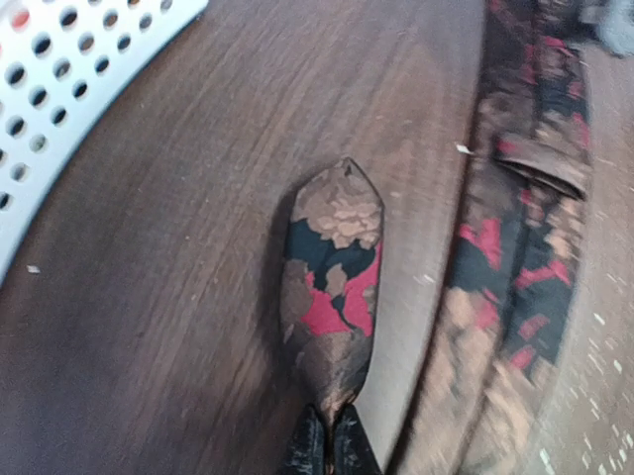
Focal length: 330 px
point-to-point distance the surface at (417, 366)–the surface at (206, 223) (millimetres): 96
depth of the surface at (417, 366) (millimetres): 113
3D dist the surface at (379, 255) to the surface at (416, 451) (millimetres): 76
the surface at (416, 451) depth value (millimetres): 106
farther item, the surface at (206, 223) vs the surface at (454, 13): surface at (454, 13)
